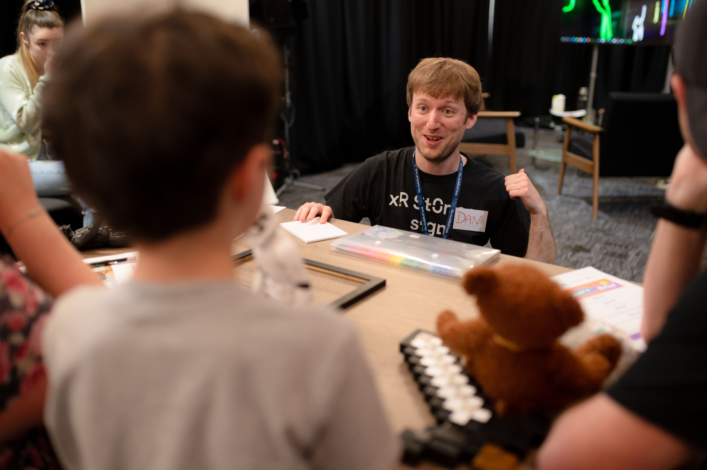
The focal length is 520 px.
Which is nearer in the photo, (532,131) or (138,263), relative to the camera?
(138,263)

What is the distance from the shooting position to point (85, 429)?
0.48m

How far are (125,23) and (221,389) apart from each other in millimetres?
313

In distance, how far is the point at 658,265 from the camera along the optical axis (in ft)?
2.56

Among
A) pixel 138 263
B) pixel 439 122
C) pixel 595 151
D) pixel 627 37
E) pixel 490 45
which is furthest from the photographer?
pixel 490 45

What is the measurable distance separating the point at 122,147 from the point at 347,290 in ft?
2.37

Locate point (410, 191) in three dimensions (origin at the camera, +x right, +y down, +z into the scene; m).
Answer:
(0.19, -0.15, 1.74)

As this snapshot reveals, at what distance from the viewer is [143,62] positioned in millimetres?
409

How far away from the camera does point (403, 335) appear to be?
0.91 m

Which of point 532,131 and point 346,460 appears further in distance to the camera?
point 532,131

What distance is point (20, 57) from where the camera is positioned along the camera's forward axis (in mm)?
2730

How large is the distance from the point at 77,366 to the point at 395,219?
135 centimetres

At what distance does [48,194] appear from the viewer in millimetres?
2609

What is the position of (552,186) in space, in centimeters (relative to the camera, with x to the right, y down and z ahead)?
(173, -42, 455)

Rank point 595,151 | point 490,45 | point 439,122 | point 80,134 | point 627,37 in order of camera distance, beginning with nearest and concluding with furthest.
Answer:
1. point 80,134
2. point 439,122
3. point 595,151
4. point 627,37
5. point 490,45

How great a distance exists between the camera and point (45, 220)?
0.79 meters

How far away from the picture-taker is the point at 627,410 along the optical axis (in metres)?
0.54

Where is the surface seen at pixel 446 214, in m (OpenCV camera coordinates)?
(0.30, -0.07, 1.68)

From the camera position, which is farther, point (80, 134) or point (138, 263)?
point (138, 263)

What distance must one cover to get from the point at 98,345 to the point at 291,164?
14.5 ft

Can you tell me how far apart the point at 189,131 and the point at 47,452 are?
540 millimetres

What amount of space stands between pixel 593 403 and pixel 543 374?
10cm

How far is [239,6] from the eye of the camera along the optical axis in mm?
2803
